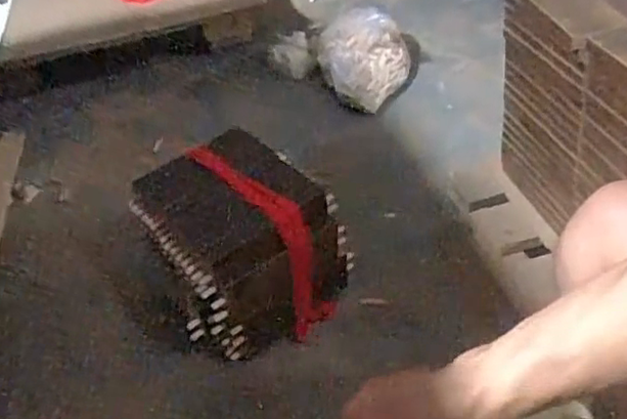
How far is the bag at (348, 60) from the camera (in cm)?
147.5
